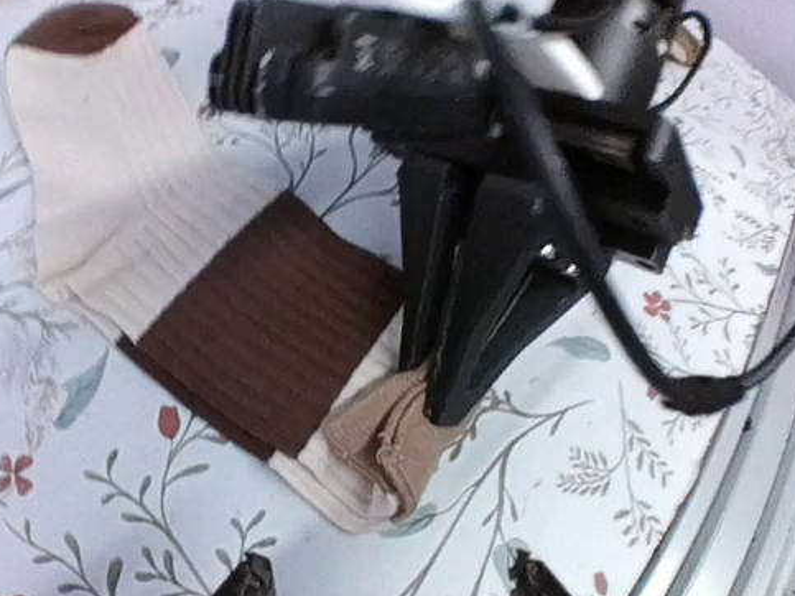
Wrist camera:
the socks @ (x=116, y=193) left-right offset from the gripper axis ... 4.4 inches to the left
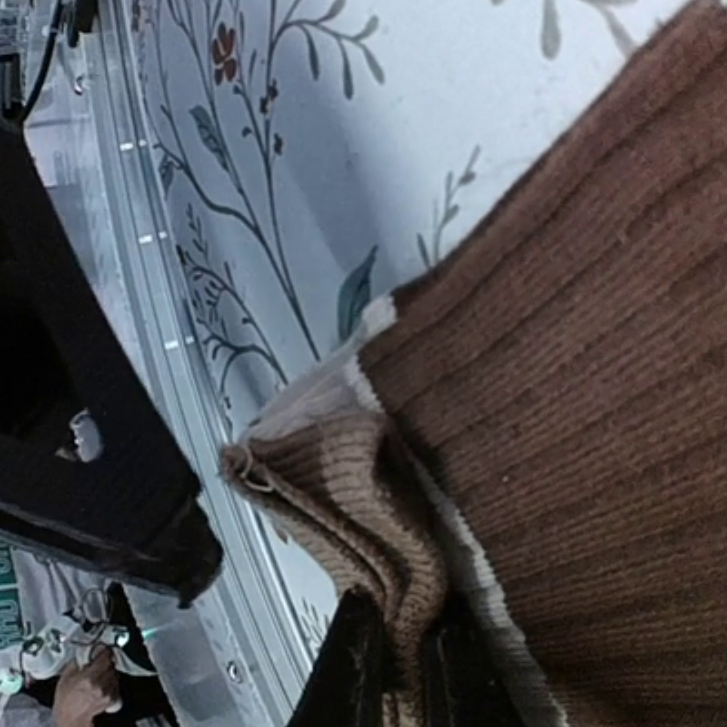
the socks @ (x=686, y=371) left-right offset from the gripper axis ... 1.0 inches to the right
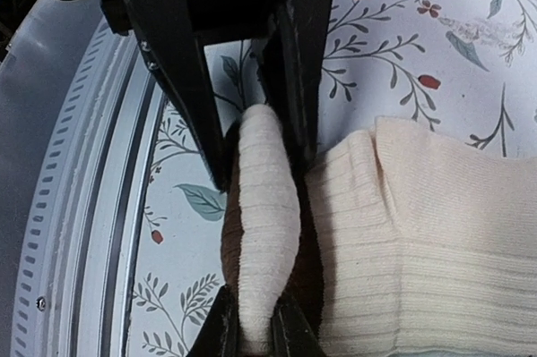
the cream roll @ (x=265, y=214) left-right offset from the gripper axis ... 0.1 inches to the right
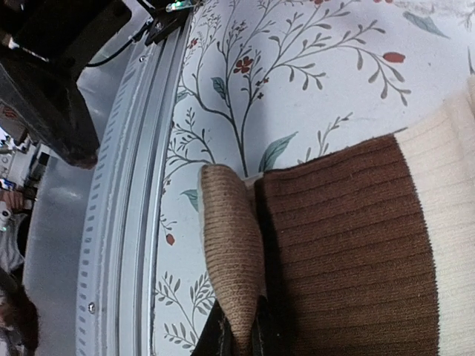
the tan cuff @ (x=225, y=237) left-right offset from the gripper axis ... 0.2 inches to the left
